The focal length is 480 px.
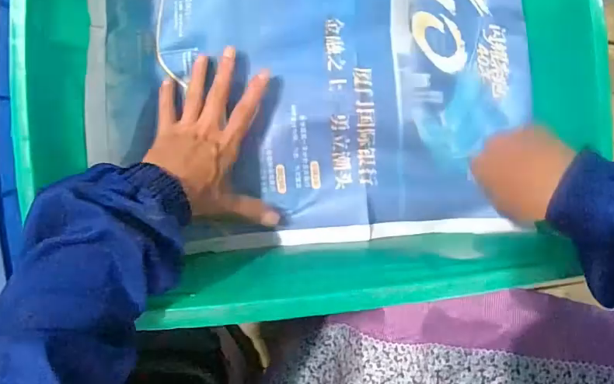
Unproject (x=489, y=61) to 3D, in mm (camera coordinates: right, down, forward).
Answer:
(184, -134, 450)

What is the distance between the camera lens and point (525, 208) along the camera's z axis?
383mm

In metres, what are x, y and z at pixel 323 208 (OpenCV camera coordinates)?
(0.016, 0.016, 0.466)

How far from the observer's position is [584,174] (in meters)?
0.271

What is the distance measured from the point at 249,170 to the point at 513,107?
0.887 feet

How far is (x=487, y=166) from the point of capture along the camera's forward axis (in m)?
0.371

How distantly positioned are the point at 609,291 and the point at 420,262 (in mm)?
151

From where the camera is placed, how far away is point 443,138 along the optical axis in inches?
17.97

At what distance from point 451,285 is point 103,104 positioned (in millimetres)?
356

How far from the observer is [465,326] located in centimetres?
51.9

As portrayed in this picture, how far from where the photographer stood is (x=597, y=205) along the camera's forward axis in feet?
0.880

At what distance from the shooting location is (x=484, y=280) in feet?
1.132

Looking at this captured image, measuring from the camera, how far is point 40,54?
0.318 metres

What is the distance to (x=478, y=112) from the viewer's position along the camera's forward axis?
45.7cm

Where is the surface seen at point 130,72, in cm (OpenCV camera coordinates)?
(-17.6, -11.7, 44.3)
